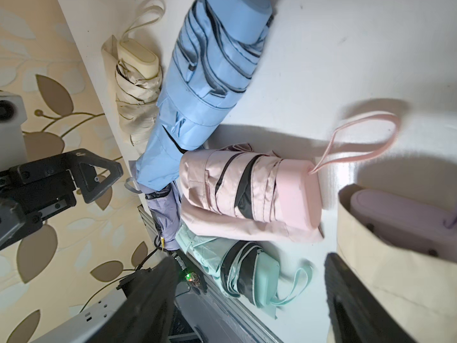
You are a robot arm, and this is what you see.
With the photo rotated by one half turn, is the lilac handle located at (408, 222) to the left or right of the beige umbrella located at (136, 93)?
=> left
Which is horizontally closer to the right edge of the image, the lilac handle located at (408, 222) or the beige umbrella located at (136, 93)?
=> the lilac handle
